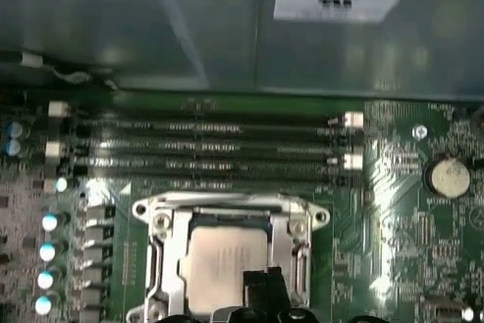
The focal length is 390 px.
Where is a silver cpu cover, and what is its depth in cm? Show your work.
Pixel: (209, 237)
Edges: (146, 259), (310, 263)
Size in the image = sqrt((310 - 146)**2 + (263 - 259)**2) = 164 px
Real size ~ 8.3 cm
Depth = focal length * real size / size in the image = 390 * 8.3 / 164 = 19.7 cm
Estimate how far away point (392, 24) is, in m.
0.111
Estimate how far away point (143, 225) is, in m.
0.204
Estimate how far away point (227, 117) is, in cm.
20.7
